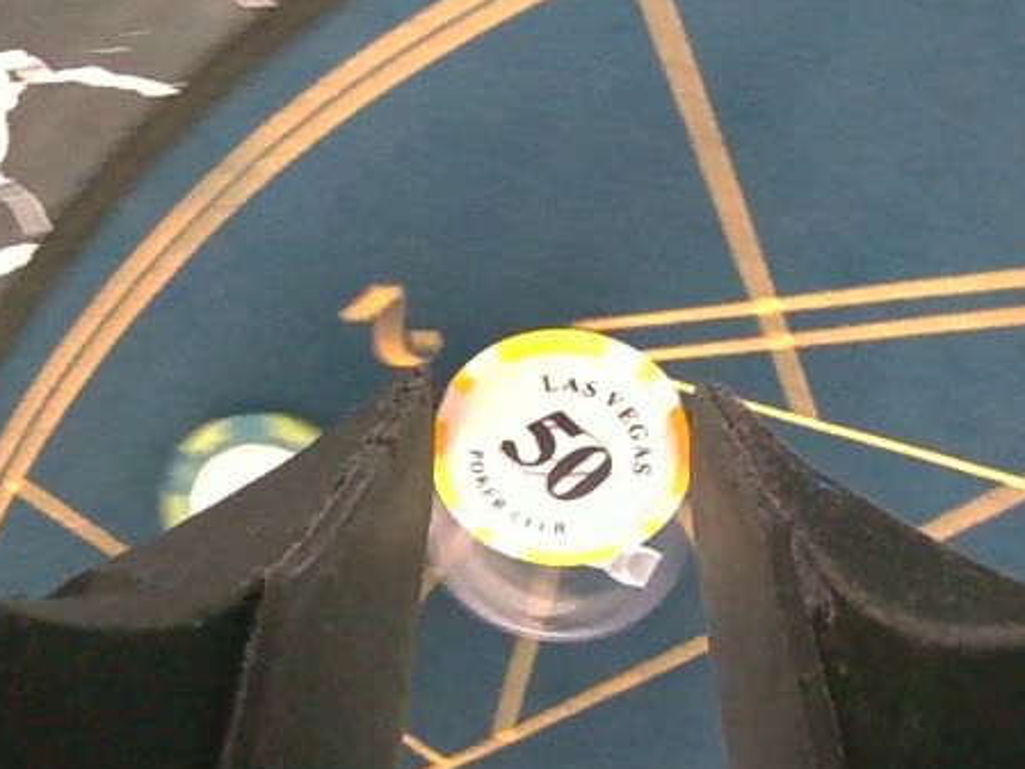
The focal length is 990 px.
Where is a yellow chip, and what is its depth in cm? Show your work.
Pixel: (562, 421)
Endpoints: (561, 329), (561, 564)
Size in the image = 564 - 329 = 235 px
Actual size: about 3.7 cm
Depth = focal length * actual size / size in the image = 990 * 3.7 / 235 = 15.6 cm
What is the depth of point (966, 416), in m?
0.19
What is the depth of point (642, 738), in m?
0.20
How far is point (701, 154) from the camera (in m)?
0.19
